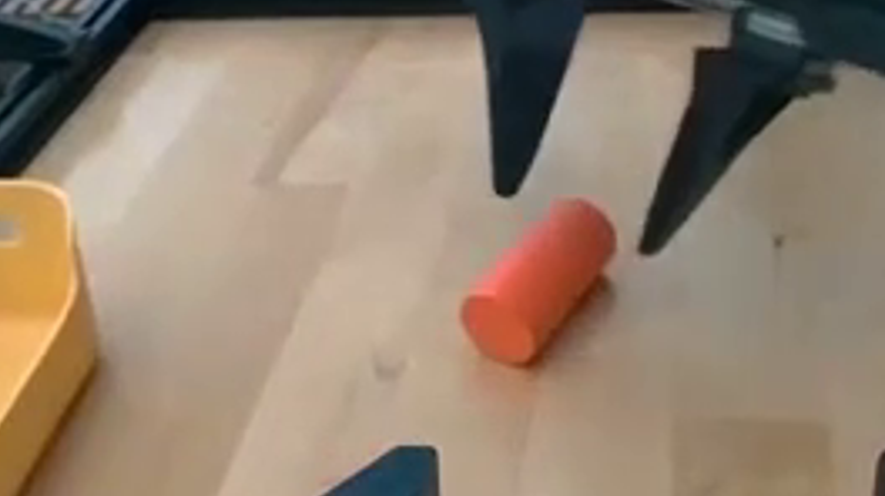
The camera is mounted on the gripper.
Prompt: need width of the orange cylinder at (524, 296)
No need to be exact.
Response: about 1 inch

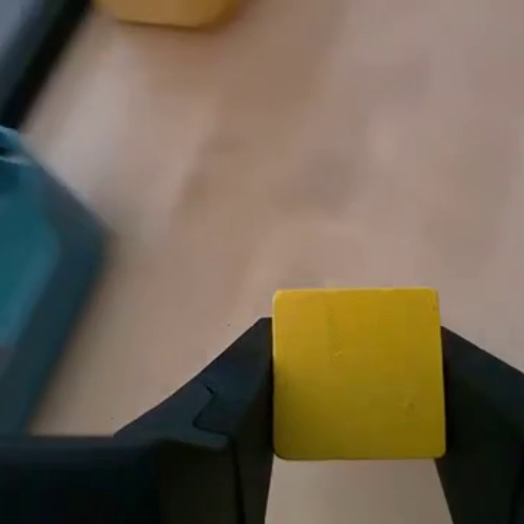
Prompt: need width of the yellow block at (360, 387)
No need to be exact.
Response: about 1 inch

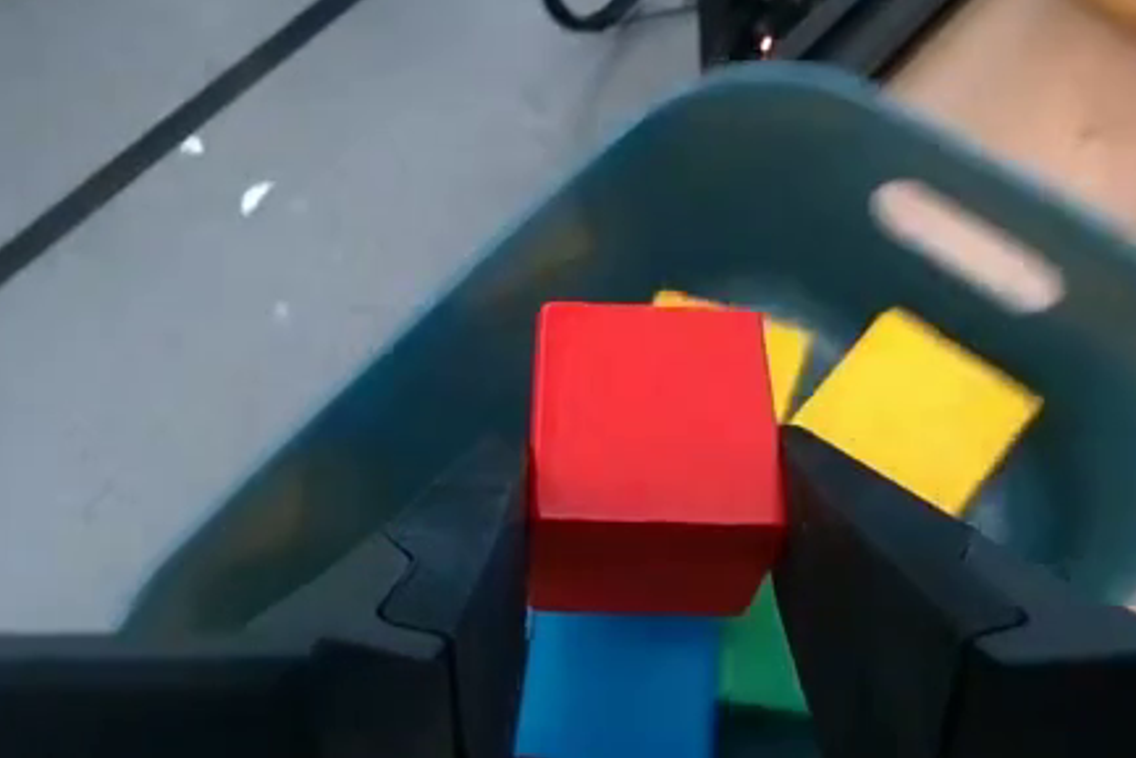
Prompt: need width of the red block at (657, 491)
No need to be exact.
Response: about 1 inch

